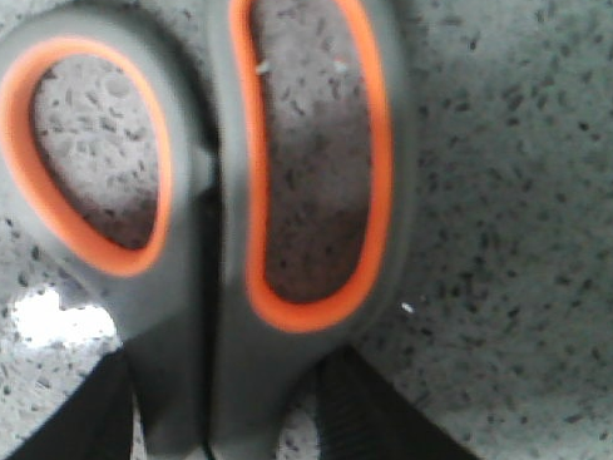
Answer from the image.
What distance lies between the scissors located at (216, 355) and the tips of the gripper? 0.008 m, roughly.
